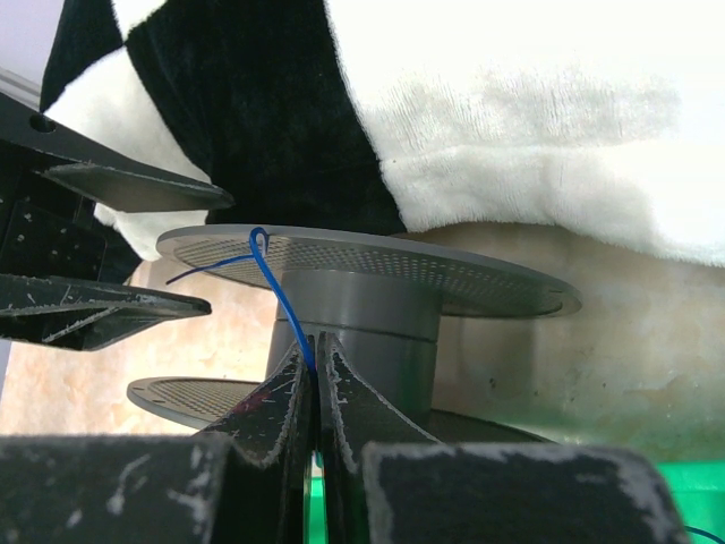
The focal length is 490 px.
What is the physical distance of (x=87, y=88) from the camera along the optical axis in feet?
0.985

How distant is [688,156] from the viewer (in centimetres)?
17.6

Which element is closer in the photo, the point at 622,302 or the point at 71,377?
the point at 622,302

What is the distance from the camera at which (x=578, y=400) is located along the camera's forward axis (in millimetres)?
276

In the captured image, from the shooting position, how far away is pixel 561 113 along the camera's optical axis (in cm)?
19.0

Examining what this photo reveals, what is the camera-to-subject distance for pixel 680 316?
0.850 feet

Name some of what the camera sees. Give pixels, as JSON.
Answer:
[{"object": "blue wire", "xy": [287, 306]}]

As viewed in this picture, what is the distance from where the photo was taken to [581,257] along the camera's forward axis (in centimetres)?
29.1

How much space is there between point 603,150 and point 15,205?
24.4 centimetres

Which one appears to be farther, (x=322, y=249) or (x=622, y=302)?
(x=622, y=302)

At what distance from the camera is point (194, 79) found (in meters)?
0.249

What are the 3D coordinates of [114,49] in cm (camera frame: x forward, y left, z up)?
(27.8, 14.6, 13.1)

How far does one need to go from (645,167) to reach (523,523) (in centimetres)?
18.8

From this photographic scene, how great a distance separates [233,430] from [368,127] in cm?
17.4

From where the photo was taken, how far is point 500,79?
0.190 metres

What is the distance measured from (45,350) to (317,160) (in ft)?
1.925

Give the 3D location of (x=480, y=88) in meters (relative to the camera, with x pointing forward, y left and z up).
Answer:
(0.196, -0.046, 0.072)

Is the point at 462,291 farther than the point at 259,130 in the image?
No
